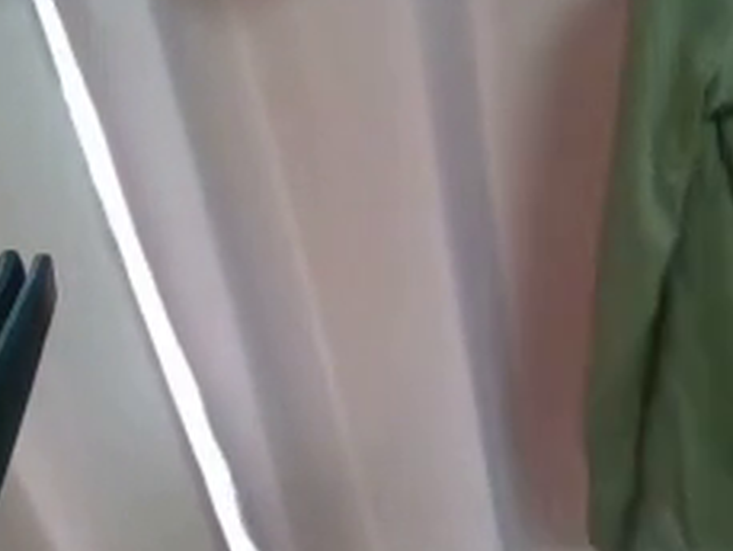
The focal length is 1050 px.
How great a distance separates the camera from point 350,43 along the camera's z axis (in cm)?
59.8

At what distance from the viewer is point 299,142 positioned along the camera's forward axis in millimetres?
645

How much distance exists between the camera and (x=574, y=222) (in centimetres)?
74.3

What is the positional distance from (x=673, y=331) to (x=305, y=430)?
0.27 m

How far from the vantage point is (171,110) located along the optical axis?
525 millimetres

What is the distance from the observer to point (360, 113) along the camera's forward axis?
0.62m

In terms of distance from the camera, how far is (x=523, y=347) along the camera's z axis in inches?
31.02

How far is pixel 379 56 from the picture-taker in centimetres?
59.8

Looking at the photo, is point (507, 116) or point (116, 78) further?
point (507, 116)

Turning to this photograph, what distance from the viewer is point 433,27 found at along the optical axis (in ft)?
1.98

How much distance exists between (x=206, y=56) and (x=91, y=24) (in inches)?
3.94

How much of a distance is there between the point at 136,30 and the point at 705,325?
14.88 inches

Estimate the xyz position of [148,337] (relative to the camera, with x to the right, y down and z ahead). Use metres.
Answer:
(-0.135, 0.039, 0.628)

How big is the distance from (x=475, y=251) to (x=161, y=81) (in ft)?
0.88

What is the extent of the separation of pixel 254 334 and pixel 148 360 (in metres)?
0.07

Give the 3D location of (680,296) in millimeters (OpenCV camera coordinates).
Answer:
(189, 14, 640)

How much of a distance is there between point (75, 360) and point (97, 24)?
0.23 m

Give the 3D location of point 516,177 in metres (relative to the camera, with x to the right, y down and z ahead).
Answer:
(0.099, -0.065, 0.716)

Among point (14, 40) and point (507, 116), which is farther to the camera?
point (507, 116)

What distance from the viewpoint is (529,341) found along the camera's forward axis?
78.6 centimetres

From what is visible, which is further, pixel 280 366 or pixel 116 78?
pixel 280 366
